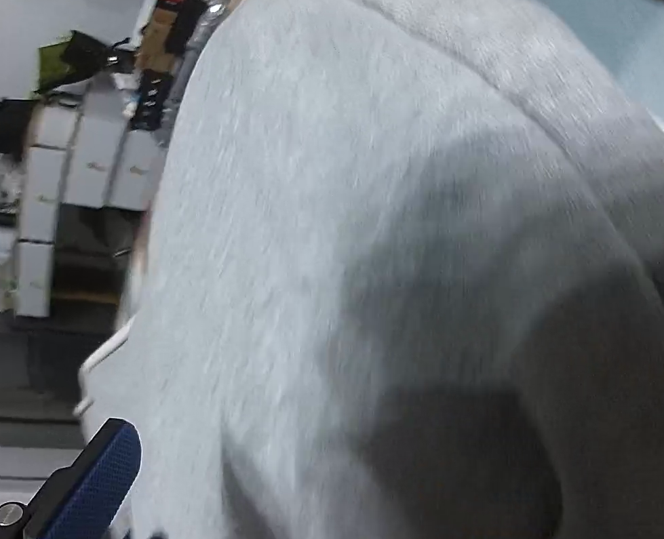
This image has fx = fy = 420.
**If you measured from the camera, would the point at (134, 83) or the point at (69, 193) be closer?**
the point at (134, 83)

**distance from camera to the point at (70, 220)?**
1.67 metres

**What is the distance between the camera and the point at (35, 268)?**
1.33 metres

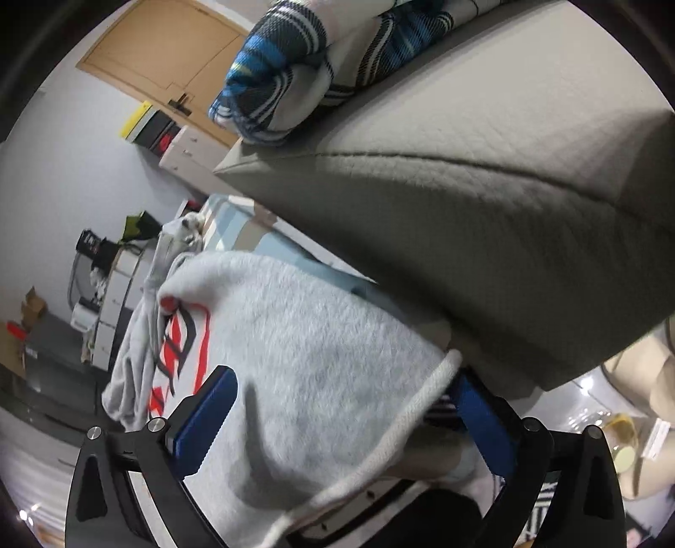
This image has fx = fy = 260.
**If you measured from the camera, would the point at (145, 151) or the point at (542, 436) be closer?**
the point at (542, 436)

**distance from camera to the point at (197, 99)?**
1.24 metres

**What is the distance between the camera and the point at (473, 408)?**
0.09 metres

